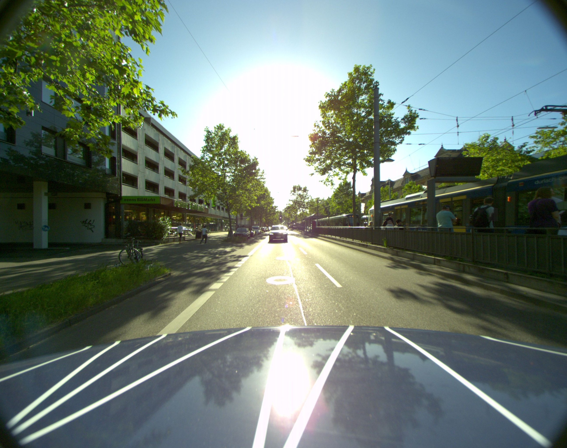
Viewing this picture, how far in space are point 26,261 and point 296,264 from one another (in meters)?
12.1

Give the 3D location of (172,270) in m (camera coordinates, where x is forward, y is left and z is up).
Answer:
(7.88, 4.41, -1.75)

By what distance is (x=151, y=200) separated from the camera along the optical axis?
17034 millimetres

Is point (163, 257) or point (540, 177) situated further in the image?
point (163, 257)

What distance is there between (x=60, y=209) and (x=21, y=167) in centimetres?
772

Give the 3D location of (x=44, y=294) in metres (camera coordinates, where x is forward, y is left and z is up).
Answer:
(4.65, 5.61, -1.58)

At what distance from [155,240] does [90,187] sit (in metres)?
5.58

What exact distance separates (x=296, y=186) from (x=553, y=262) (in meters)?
46.4

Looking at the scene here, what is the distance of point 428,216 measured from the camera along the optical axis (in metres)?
7.30

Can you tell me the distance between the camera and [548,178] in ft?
21.3

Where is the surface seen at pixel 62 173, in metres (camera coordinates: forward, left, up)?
(12.41, 13.83, 3.27)

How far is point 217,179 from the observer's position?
18080 mm

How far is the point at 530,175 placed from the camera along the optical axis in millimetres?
7129

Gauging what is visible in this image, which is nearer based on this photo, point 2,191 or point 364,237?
point 364,237

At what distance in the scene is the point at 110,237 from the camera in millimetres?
16987

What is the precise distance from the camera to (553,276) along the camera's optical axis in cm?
368

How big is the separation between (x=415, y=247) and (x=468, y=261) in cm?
216

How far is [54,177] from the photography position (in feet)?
39.2

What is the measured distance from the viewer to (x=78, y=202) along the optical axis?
53.6ft

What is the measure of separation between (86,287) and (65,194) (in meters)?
17.7

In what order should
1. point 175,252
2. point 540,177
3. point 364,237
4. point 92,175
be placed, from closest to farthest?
point 540,177
point 364,237
point 175,252
point 92,175

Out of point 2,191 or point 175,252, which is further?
point 2,191

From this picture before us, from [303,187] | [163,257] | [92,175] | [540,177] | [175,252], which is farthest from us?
[303,187]
